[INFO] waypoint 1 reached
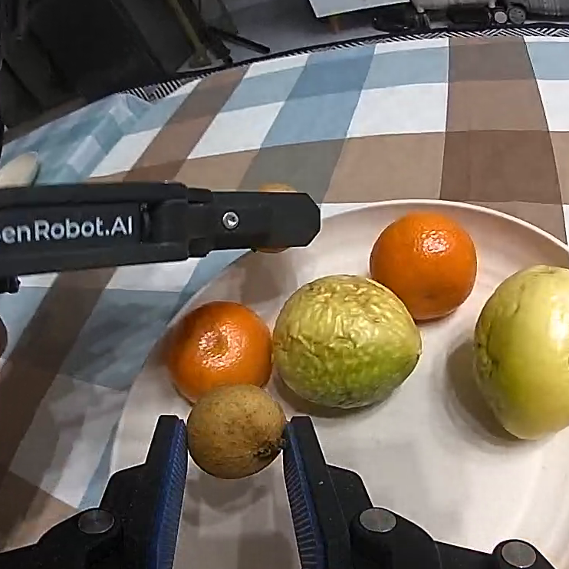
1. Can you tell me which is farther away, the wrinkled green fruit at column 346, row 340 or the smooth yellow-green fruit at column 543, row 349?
wrinkled green fruit
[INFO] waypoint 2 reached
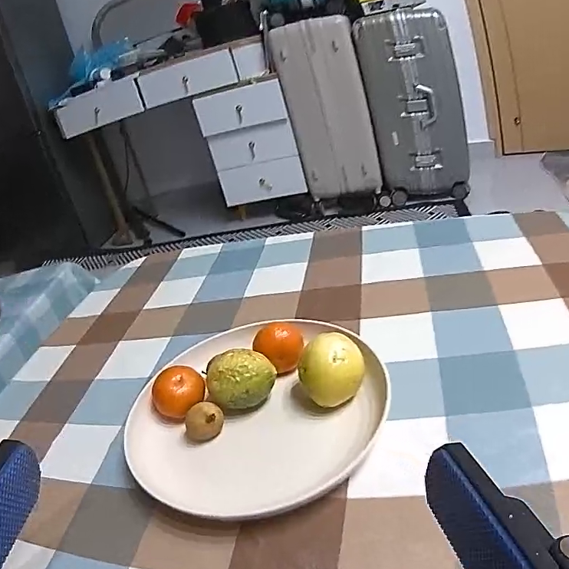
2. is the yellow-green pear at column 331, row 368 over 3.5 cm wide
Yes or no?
yes
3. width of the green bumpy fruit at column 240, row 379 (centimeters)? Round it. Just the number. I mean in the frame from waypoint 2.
5
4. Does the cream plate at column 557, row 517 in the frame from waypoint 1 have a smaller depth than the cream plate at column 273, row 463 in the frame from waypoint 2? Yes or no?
yes
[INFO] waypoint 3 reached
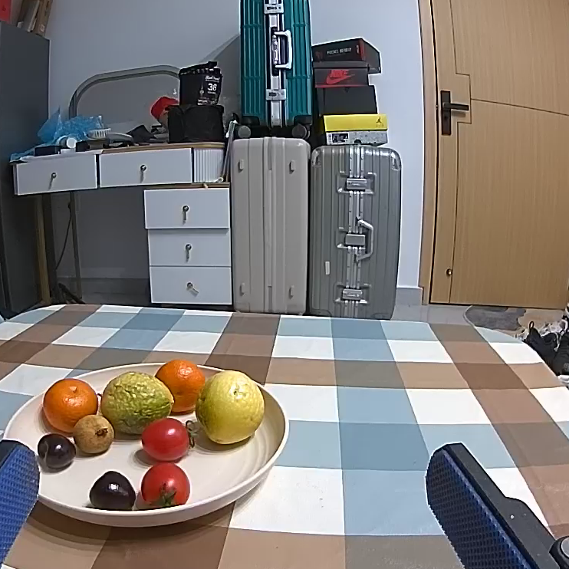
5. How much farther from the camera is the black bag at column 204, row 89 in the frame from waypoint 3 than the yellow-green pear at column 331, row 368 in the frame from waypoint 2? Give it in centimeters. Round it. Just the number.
139
